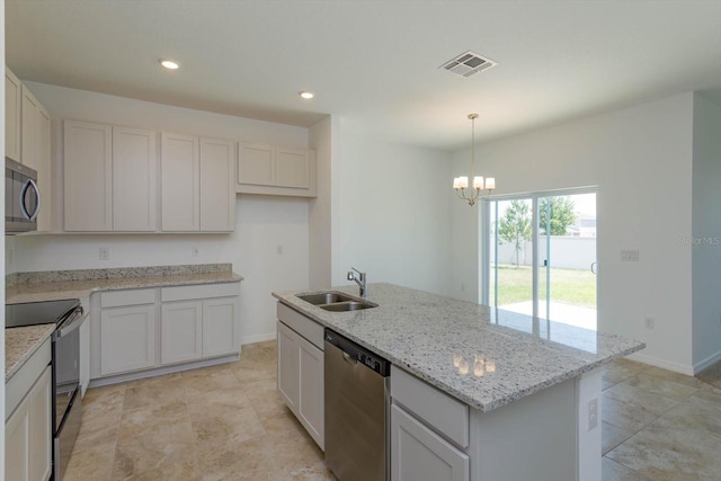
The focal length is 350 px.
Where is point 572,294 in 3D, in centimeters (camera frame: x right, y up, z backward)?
(273, -69, -453)

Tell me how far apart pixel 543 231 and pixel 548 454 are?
4.06 m

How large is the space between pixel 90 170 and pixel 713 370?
6325 mm

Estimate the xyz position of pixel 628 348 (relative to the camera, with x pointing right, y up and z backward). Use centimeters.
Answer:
(115, -47, -152)

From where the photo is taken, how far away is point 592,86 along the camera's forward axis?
10.8ft

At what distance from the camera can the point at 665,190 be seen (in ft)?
11.8

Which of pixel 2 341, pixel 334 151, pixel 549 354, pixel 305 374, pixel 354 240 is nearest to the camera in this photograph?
pixel 2 341

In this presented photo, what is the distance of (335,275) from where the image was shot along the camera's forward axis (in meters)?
4.26

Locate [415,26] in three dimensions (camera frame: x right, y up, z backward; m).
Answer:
(0.36, 1.42, -2.35)

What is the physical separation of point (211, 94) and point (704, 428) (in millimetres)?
4929

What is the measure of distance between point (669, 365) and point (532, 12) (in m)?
3.64

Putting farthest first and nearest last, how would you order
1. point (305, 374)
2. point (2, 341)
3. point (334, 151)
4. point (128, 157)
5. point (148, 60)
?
1. point (334, 151)
2. point (128, 157)
3. point (148, 60)
4. point (305, 374)
5. point (2, 341)

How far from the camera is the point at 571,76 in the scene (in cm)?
308

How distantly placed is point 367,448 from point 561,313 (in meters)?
4.04

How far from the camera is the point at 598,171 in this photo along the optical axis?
409 cm

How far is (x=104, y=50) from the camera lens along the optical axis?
8.73ft

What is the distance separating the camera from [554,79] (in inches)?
124

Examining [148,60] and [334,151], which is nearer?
[148,60]

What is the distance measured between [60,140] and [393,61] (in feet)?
9.77

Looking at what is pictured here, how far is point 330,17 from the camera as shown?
7.41 feet

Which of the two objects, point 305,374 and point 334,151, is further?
point 334,151

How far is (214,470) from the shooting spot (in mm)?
2100

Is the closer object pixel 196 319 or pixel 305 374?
pixel 305 374
